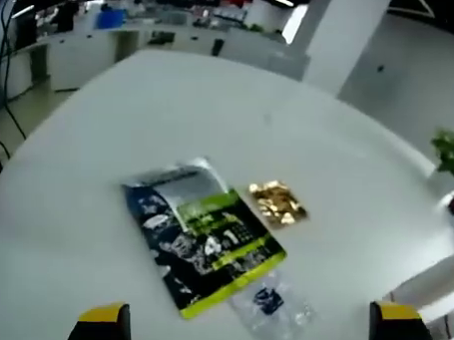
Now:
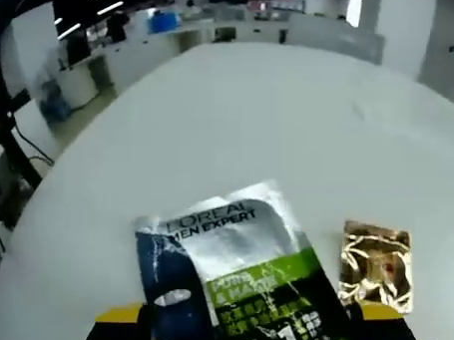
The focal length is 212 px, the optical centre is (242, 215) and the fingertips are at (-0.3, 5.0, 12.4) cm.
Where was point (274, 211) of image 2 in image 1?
[210, 173]
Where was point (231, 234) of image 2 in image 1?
[186, 184]
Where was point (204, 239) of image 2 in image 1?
[168, 187]
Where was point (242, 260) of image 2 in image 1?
[196, 197]
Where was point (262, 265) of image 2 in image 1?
[207, 199]
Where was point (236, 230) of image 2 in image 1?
[188, 182]
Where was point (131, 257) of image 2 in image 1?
[118, 200]
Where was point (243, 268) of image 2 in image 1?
[196, 201]
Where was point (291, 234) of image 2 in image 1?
[222, 184]
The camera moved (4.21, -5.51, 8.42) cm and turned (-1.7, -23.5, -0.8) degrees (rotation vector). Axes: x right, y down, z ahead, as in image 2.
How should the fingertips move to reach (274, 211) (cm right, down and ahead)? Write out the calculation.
In image 1: (210, 173)
Lens distortion: small
Corrected for the turn = (210, 173) rotated by (1.7, 23.5, 0.8) degrees = (299, 165)
Disparity in y = 165 - 211 = -46 px
Pixels from centre = 165 - 215 = -50 px
Depth = (focal length * move down - pixels from centre * move ahead) / disparity = (212 * (-5.51) - (-50) * 8.42) / (-46) = (-1168.12 - (-421)) / (-46) = -747.12 / (-46) = 16.2 cm
Right of the camera = (x - centre x) * depth / focal length = (274 - 242) * 16.2 / 212 = 2.4 cm
Down from the camera = (y - centre y) * depth / focal length = (211 - 215) * 16.2 / 212 = -0.3 cm
Offset = (right, down, depth) - fingertips = (2.4, -0.3, 16.2) - (-0.3, 5.0, 12.4) = (2.7, -5.3, 3.8) cm
Would the fingertips close on that exact spot? no
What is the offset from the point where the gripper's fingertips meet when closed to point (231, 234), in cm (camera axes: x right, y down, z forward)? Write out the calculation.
In image 1: (186, 184)
Lens distortion: small
Corrected for the turn = (186, 184) rotated by (1.7, 23.5, 0.8) degrees = (275, 178)
Disparity in y = 178 - 234 = -56 px
Pixels from centre = 178 - 215 = -37 px
Depth = (focal length * move down - pixels from centre * move ahead) / disparity = (212 * (-5.51) - (-37) * 8.42) / (-56) = (-1168.12 - (-311.54)) / (-56) = -856.58 / (-56) = 15.3 cm
Right of the camera = (x - centre x) * depth / focal length = (231 - 242) * 15.3 / 212 = -0.8 cm
Down from the camera = (y - centre y) * depth / focal length = (234 - 215) * 15.3 / 212 = 1.4 cm
Offset = (right, down, depth) - fingertips = (-0.8, 1.4, 15.3) - (-0.3, 5.0, 12.4) = (-0.5, -3.6, 2.9) cm
Would the fingertips close on that exact spot? no
